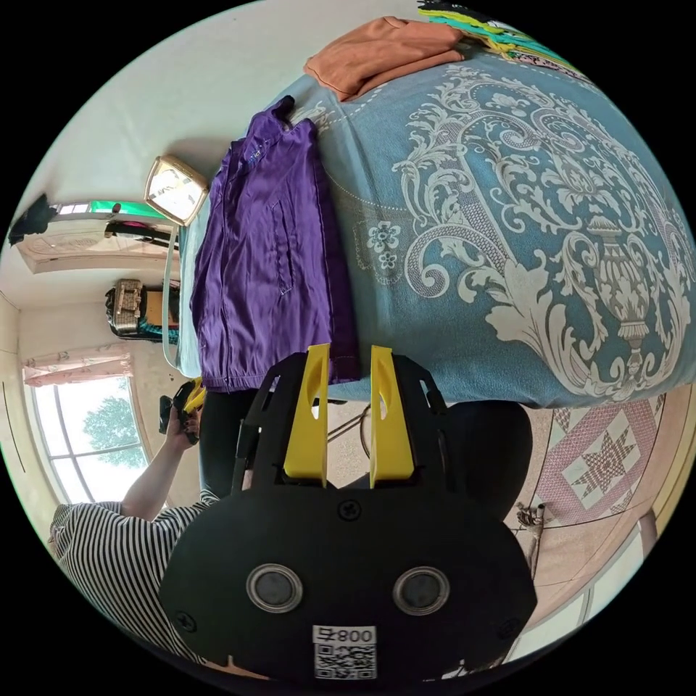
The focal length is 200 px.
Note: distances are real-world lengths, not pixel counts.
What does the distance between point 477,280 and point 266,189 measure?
46.2 centimetres

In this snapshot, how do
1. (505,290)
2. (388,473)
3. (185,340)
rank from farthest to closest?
(185,340) → (505,290) → (388,473)

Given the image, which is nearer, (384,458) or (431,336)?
(384,458)

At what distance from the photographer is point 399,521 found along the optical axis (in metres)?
0.04

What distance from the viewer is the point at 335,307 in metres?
0.23

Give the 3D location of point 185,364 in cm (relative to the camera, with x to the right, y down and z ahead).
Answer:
(-86.5, 4.6, 86.4)

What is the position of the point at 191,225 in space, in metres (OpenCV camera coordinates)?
(-0.963, -0.791, 0.853)

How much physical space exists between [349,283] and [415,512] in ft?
0.77

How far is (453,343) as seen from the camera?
173mm

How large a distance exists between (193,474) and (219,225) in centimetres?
376.2

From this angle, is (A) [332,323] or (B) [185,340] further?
(B) [185,340]

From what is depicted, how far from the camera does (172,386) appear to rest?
7.911 ft

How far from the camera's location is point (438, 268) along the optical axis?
0.18m

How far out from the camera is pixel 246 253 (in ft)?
1.28

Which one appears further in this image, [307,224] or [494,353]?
[307,224]

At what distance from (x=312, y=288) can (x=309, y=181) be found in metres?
0.18

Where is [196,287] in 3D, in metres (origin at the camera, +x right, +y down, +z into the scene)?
(-0.536, -0.239, 0.572)

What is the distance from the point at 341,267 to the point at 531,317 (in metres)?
0.21

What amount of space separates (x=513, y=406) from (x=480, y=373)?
0.07 metres

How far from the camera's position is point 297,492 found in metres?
0.05

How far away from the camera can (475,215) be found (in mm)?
147

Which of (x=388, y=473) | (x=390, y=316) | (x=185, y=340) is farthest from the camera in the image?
(x=185, y=340)

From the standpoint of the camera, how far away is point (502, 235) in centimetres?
13.5
